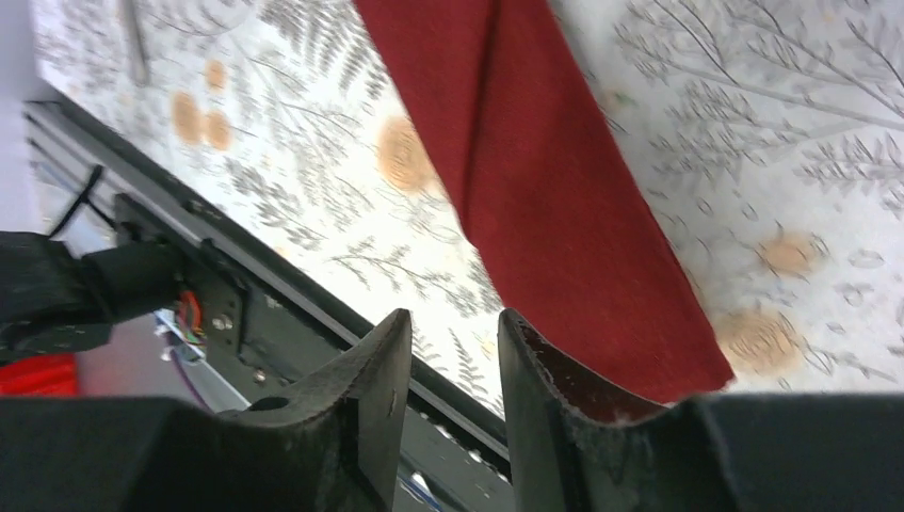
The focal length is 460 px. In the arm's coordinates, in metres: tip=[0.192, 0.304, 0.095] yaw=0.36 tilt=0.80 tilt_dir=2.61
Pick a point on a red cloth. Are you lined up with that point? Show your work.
Red cloth: at (560, 226)
Going straight down, the gripper lands at: (548, 260)
Offset right in the image: about 0.004 m
Offset up in the image: about 0.017 m
Image right, in the arm's axes = (cos(yaw), sin(yaw)) = (cos(0.36), sin(0.36)) = (0.936, 0.352)
Image up, in the arm's axes = (-sin(yaw), cos(yaw)) = (-0.352, 0.936)
Move = offset right * image right + offset up * image up = 0.004 * (0.936, 0.352) + 0.017 * (-0.352, 0.936) = (-0.002, 0.017) m
Goal = tip + move = (0.192, 0.304) + (-0.002, 0.017) = (0.190, 0.321) m
Distance to move = sqrt((-0.002)^2 + 0.017^2) = 0.017 m
Lined up (within 0.02 m)? 0.017 < 0.02, so yes
